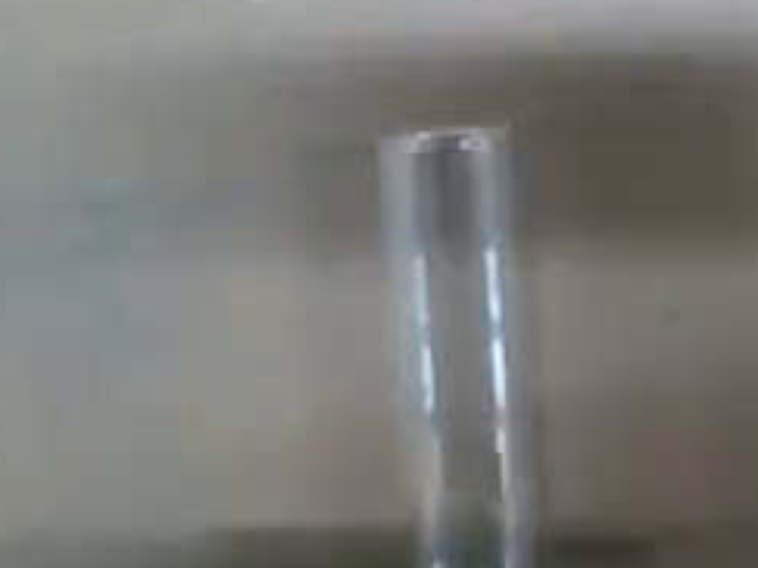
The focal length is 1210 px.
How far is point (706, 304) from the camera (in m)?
0.176
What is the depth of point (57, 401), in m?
0.181
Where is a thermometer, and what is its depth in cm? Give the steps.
Position in the image: (472, 522)
Edge pixels: (423, 557), (535, 549)
Size in pixels = sqrt((535 - 423)^2 + (557 - 549)^2) = 112 px
Actual size ≈ 1.7 cm
Distance from the camera = focal length * actual size / size in pixels = 1210 * 1.7 / 112 = 18.4 cm
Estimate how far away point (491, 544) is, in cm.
18.3
